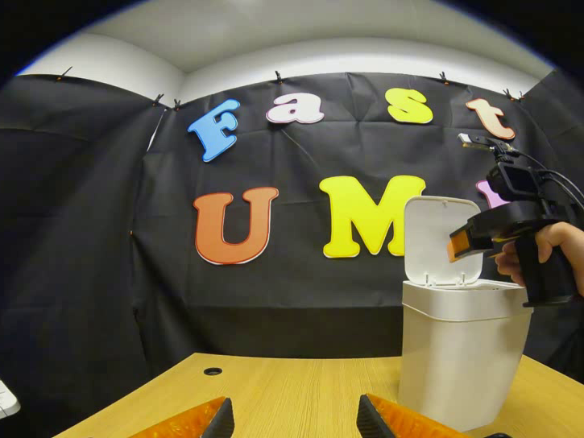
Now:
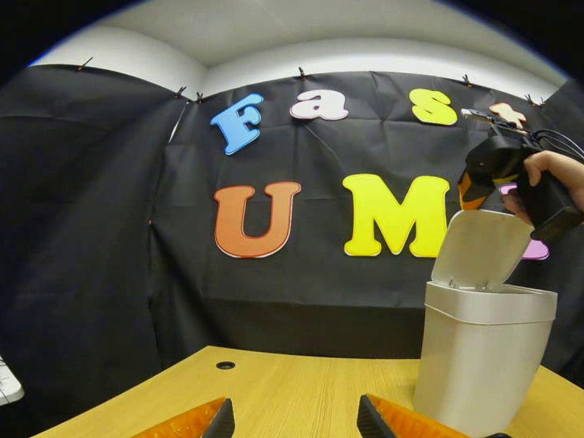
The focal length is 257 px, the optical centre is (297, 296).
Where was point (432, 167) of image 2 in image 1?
[408, 166]
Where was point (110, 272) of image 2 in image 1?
[95, 283]
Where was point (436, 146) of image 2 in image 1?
[412, 145]
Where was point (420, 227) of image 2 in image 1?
[398, 227]
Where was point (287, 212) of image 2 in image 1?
[265, 217]
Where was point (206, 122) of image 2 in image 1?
[184, 130]
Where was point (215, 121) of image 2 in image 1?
[192, 128]
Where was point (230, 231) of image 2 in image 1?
[211, 238]
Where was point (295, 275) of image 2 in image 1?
[275, 279]
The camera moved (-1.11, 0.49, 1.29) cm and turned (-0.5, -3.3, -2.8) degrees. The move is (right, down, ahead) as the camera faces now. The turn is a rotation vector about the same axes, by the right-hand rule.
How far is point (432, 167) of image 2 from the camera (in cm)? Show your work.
Same point in image 1: (408, 166)
Lens distortion: too large to triangulate
Depth ≈ 66.9 cm
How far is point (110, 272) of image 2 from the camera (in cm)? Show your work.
Same point in image 1: (95, 283)
Lens distortion: too large to triangulate
Depth ≈ 66.8 cm
